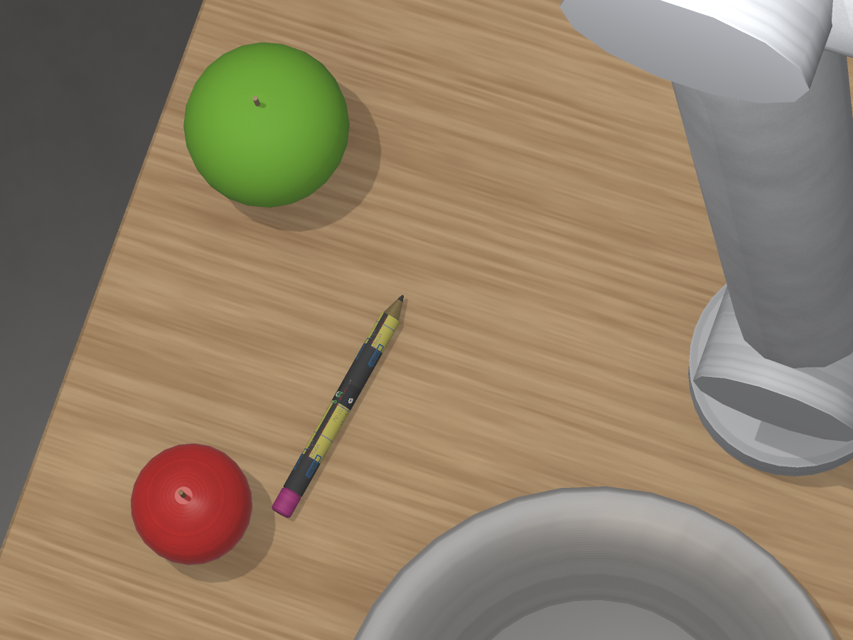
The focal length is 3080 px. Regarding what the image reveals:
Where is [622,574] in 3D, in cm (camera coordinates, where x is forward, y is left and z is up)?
(151.8, -9.6, -12.5)

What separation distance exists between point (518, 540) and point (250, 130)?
240 millimetres

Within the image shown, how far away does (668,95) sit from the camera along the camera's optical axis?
1.576 m

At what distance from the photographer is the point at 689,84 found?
0.965 metres

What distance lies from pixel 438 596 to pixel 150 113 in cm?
109.9

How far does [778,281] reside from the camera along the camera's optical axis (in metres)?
1.232

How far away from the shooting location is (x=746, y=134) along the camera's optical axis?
1.046 metres

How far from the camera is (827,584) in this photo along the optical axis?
151.9cm

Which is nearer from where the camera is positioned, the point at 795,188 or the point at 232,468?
the point at 795,188

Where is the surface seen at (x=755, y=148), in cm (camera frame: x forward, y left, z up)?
(106.2, -11.3, 5.9)

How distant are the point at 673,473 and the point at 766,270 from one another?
1.082ft

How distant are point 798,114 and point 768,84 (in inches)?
4.14

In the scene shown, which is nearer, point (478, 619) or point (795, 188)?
point (795, 188)

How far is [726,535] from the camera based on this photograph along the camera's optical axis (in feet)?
4.955

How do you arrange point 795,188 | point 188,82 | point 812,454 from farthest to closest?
point 188,82 > point 812,454 > point 795,188

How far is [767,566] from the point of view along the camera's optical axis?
1506 mm

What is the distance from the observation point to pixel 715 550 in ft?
4.957
